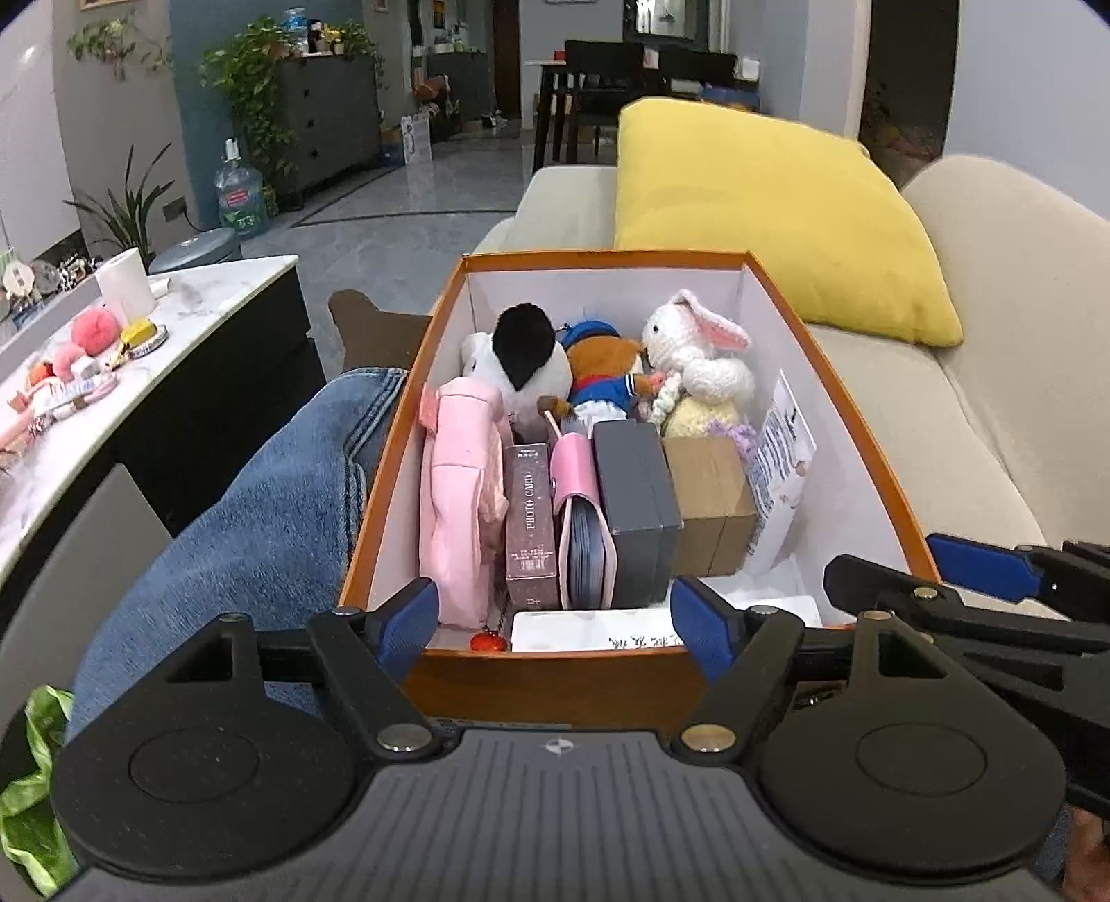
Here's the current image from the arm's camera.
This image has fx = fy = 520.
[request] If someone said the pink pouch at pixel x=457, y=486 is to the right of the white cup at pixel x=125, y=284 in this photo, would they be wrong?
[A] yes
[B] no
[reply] B
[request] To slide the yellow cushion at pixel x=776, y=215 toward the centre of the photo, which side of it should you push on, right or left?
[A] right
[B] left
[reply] A
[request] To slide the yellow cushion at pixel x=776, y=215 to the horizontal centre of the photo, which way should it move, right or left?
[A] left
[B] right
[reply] A
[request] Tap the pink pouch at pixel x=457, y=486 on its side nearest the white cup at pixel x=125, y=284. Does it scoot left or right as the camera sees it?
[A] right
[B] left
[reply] A
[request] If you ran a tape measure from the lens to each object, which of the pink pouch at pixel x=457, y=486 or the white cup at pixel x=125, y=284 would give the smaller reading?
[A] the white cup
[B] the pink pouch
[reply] B
